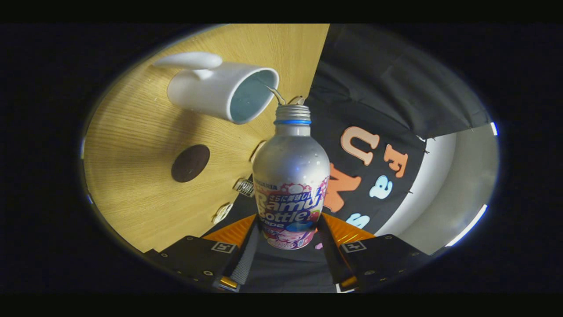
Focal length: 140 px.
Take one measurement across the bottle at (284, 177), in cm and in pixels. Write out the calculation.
Actual span ≈ 5.6 cm
Edge pixels: (253, 177), (329, 177)
Span in the image = 329 - 253 = 76 px
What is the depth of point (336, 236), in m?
0.092
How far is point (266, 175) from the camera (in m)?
0.097
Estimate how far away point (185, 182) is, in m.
0.226
